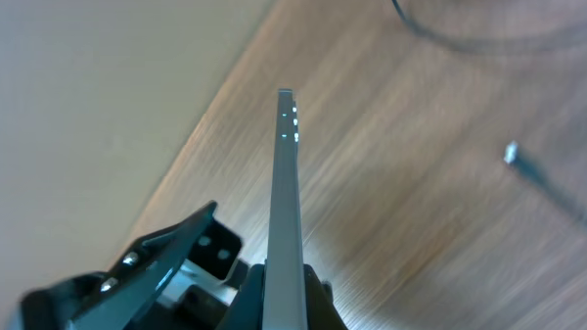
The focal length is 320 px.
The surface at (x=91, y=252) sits 57.5 cm from the camera.
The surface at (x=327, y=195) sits 38.3 cm from the camera.
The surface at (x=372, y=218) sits 34.8 cm from the camera.
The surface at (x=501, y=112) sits 29.4 cm from the camera.
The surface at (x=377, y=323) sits 32.9 cm from the camera.
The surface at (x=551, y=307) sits 25.6 cm from the camera.
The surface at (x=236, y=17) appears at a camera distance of 46.0 cm.
